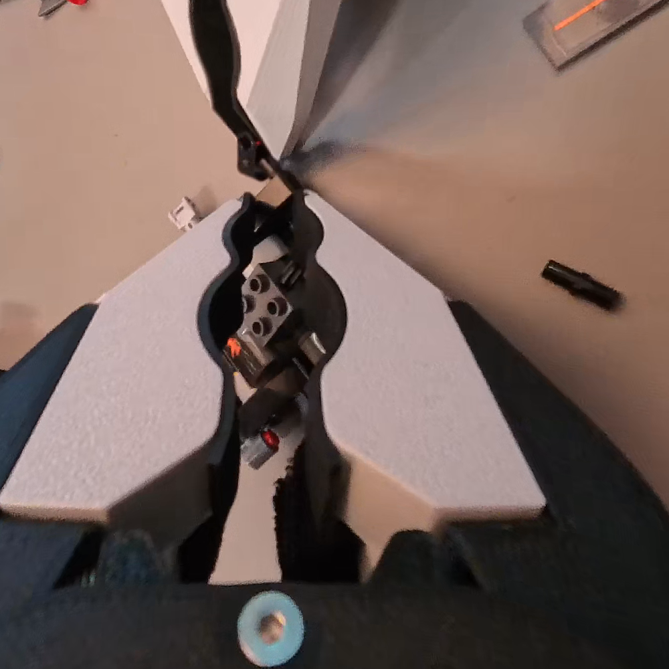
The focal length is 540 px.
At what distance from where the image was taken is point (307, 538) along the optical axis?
163mm

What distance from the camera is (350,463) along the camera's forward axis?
7.2cm

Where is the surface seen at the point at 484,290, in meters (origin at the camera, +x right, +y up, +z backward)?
(0.038, 0.013, -0.143)

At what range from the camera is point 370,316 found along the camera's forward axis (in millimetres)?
94

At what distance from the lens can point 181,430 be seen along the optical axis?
7.3cm

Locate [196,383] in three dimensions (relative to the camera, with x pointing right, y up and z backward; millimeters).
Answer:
(-21, -6, -79)

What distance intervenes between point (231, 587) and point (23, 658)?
1.9 cm

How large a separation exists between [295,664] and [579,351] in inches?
4.19

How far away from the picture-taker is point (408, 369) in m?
0.09

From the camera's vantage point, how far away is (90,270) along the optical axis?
197 millimetres

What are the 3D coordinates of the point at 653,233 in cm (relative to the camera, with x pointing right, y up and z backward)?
(7.1, 2.4, -12.8)

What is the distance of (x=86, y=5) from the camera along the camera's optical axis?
0.628ft

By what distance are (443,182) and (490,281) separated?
2.9 cm

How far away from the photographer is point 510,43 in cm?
13.5

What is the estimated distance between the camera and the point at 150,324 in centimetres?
8.8
